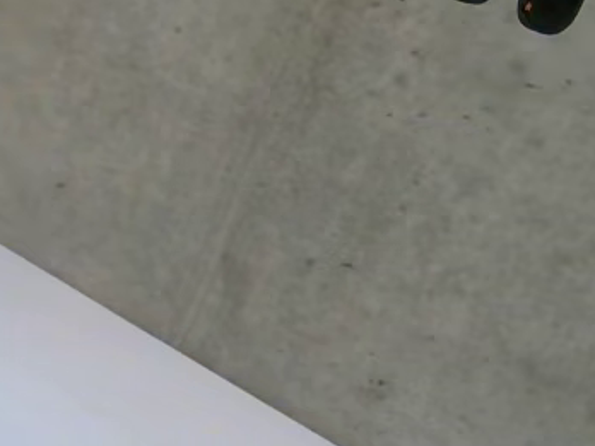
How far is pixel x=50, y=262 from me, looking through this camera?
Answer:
779 millimeters.
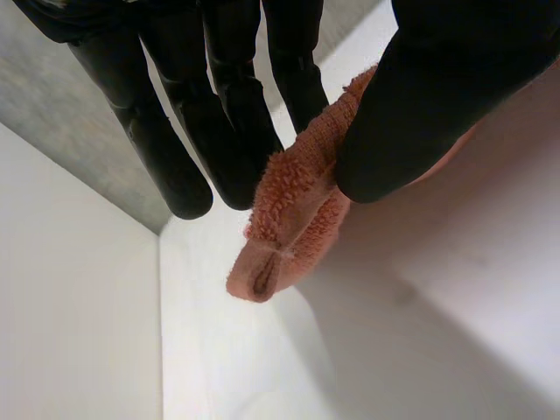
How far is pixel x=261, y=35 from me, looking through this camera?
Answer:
681 millimeters.
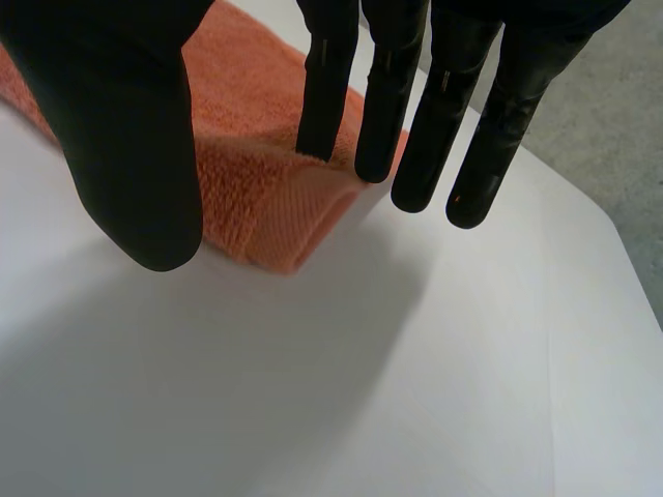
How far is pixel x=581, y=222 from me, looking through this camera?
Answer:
433 millimeters.
